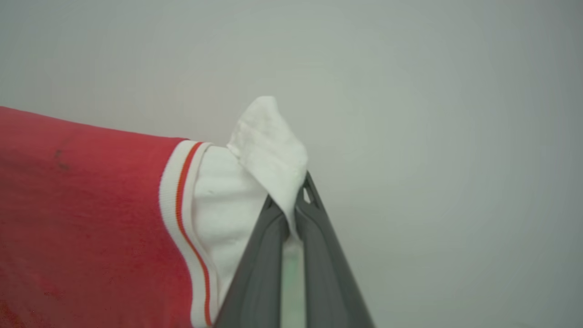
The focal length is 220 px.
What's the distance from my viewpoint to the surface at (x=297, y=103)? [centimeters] 23 centimeters
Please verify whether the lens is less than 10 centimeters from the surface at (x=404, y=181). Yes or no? no
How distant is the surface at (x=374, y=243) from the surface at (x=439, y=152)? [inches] 5 inches
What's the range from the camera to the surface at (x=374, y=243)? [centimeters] 24 centimeters
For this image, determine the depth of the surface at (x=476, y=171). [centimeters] 23 centimeters
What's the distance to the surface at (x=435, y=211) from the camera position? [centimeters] 24 centimeters
